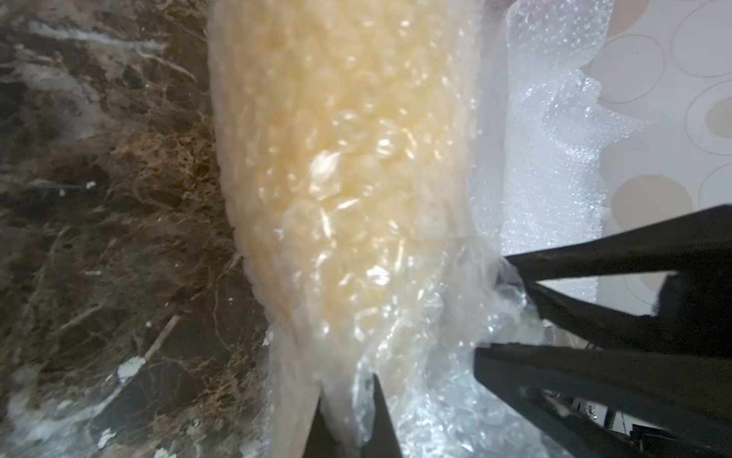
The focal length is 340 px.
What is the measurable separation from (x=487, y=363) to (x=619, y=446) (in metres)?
0.042

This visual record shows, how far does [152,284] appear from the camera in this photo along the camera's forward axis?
0.466 feet

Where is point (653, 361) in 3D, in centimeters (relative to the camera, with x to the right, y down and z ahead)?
(7.2, 3.0, 9.1)

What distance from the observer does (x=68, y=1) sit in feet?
0.406

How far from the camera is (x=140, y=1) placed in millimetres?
142

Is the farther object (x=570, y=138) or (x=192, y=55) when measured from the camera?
(x=570, y=138)

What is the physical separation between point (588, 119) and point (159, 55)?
1.633 feet

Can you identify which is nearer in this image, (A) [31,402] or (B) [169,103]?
(A) [31,402]

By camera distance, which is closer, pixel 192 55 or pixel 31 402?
pixel 31 402

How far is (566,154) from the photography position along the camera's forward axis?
499 mm

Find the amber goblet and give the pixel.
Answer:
(342, 108)

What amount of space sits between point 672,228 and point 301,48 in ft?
0.430

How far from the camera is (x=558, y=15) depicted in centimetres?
24.9

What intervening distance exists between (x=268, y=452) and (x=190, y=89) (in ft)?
0.564

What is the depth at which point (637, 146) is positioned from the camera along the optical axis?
59.3 centimetres

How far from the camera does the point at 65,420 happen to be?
0.121 metres

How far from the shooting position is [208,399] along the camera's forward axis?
0.512 feet

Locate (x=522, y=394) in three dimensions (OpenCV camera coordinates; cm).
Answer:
(4.9, 4.8, 11.4)
